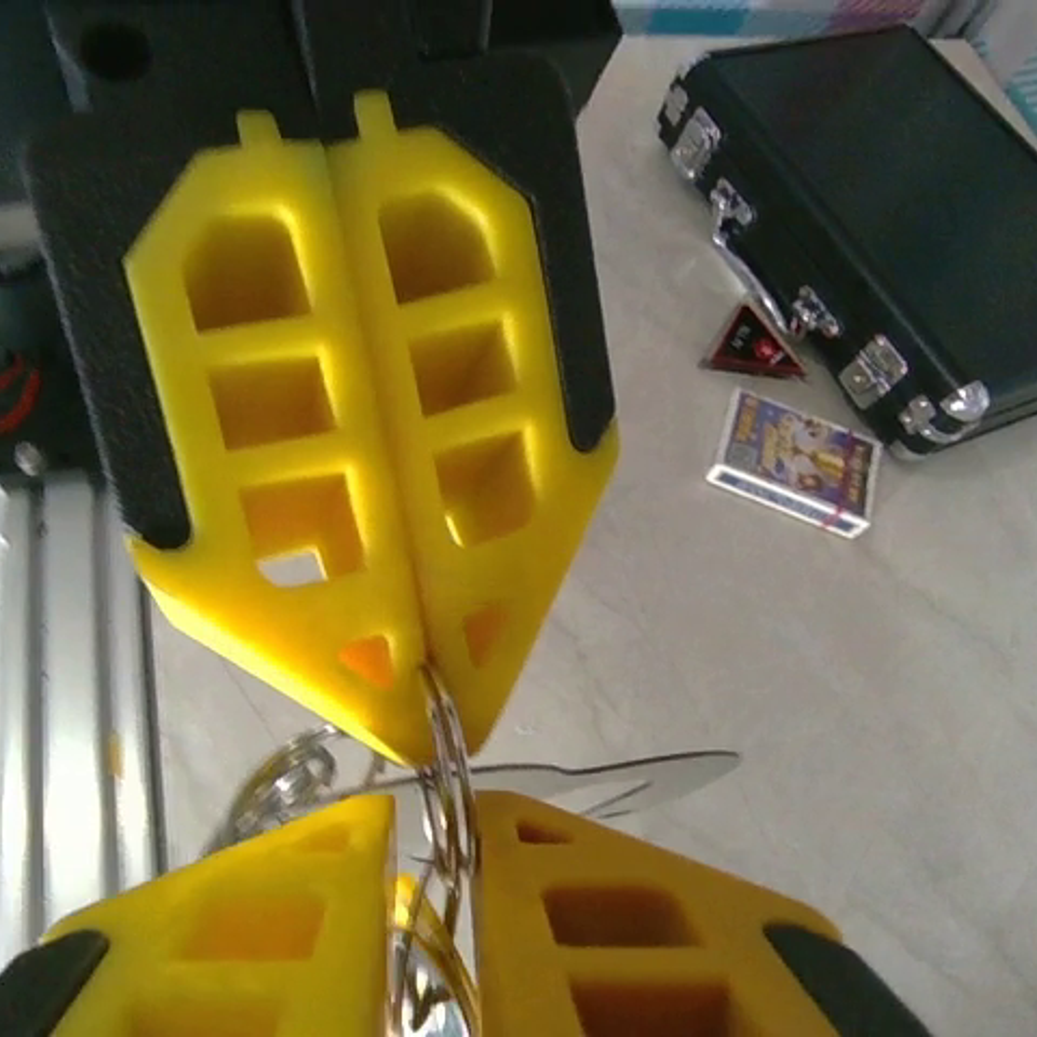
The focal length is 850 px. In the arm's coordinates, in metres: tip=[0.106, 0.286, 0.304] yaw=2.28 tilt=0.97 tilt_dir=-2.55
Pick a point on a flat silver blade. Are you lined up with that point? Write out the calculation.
Flat silver blade: at (644, 778)
Spot straight below the gripper: (431, 841)
Error right in the image ~ 0.154 m
Error up in the image ~ 0.072 m
Image right, in the arm's axes = (cos(yaw), sin(yaw)) = (cos(2.28), sin(2.28)) = (-0.651, 0.759)
Image up, in the arm's axes = (-sin(yaw), cos(yaw)) = (-0.759, -0.651)
Move = error right * image right + error up * image up = 0.154 * (-0.651, 0.759) + 0.072 * (-0.759, -0.651) = (-0.155, 0.070) m
Target = tip + move = (0.106, 0.286) + (-0.155, 0.070) = (-0.049, 0.356) m
Length of the move = sqrt((-0.155)**2 + 0.070**2) = 0.170 m
Lined up (within 0.02 m)? 0.170 >= 0.02, so no
